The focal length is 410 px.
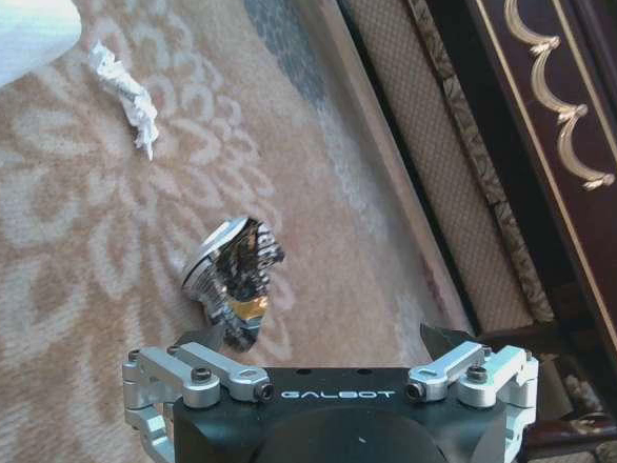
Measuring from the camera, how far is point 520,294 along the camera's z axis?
171.3 cm

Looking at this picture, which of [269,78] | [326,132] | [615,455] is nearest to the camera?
[269,78]

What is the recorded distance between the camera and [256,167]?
0.454 meters

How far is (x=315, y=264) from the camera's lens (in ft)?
1.649

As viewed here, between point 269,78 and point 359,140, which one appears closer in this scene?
point 269,78

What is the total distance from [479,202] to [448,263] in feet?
0.998

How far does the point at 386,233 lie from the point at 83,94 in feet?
2.502

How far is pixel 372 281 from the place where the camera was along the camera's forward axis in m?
0.695

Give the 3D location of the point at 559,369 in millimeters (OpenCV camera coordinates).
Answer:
(1176, 649, 1920)

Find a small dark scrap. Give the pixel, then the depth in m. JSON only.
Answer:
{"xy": [229, 272], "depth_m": 0.269}

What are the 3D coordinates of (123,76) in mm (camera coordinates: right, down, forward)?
(-124, -104, 275)

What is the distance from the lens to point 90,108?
263mm

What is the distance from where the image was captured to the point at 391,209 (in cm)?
110.5

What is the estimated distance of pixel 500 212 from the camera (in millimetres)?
1680

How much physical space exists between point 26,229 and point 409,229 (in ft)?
3.809

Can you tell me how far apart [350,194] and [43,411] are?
65.3cm

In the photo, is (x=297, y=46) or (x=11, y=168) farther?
(x=297, y=46)

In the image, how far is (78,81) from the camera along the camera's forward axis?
262mm
